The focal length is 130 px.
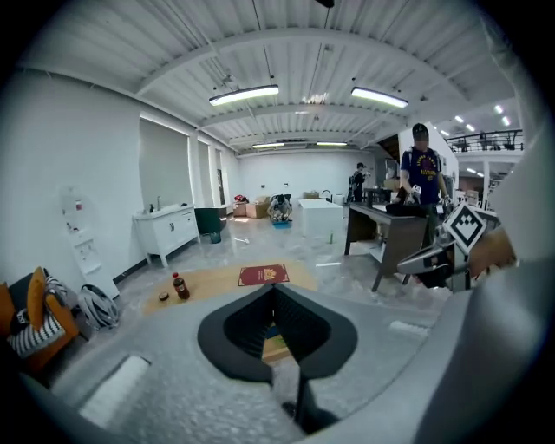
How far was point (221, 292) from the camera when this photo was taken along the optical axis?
2.108 feet

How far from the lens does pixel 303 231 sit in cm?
265.2

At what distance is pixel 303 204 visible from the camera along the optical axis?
9.252 ft

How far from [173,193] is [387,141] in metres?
7.200

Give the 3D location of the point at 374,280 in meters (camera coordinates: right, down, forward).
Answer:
(1.092, 0.663, 1.166)

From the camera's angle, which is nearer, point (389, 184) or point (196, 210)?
point (196, 210)

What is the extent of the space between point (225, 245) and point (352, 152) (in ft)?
19.136

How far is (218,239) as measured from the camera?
244.0 centimetres

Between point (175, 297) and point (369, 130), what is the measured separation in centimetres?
611.4

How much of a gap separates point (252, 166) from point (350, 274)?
518.9cm

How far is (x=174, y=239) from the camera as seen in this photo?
1.805 metres

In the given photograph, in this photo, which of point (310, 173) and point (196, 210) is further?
point (310, 173)

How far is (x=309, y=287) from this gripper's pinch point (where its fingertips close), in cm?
65.6

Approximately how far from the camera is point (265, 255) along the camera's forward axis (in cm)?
193.4

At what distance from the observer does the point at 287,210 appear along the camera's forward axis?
363.3 centimetres

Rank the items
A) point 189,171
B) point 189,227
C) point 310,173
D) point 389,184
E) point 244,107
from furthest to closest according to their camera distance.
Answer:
point 310,173
point 389,184
point 189,171
point 244,107
point 189,227

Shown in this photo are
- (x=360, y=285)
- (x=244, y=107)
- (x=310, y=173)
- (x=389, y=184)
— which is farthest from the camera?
(x=310, y=173)

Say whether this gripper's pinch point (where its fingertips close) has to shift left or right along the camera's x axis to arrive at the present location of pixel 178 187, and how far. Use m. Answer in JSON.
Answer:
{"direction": "left", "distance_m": 2.209}

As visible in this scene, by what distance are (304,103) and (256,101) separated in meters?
1.120

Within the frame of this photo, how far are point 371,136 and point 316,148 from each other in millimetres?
2236

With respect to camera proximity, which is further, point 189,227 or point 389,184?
point 389,184

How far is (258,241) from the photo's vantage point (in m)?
2.456

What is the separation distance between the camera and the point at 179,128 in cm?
232.6

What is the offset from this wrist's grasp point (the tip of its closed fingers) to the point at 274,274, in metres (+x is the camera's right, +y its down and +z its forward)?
(-0.011, 0.257, 0.610)

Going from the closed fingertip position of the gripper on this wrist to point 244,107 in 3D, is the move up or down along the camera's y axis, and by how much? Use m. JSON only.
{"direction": "up", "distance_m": 2.730}

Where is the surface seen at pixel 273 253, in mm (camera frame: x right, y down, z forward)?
(-21, 514, 1985)

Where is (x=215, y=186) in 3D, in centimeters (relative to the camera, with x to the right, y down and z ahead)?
(-201.9, -117.3, 415.8)
